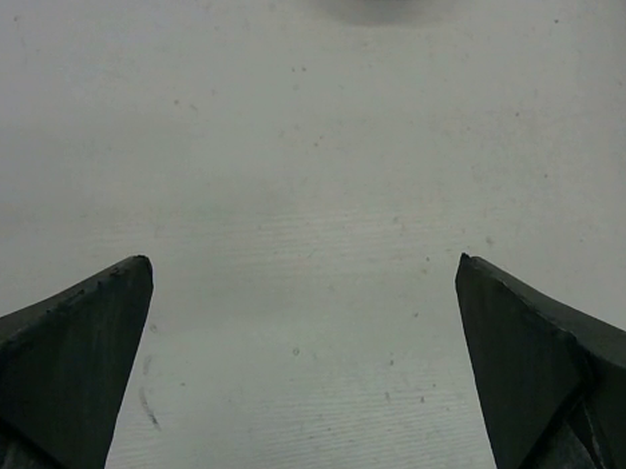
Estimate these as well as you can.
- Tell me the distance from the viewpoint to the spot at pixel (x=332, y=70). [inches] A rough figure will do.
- 15 in.
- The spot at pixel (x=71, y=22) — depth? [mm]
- 365 mm.
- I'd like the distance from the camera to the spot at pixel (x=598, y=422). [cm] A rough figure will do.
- 8 cm.
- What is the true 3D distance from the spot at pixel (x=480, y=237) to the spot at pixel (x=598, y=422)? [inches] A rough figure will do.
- 12 in.
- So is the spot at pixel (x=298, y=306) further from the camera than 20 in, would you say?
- No.
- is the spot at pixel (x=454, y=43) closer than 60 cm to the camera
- Yes.
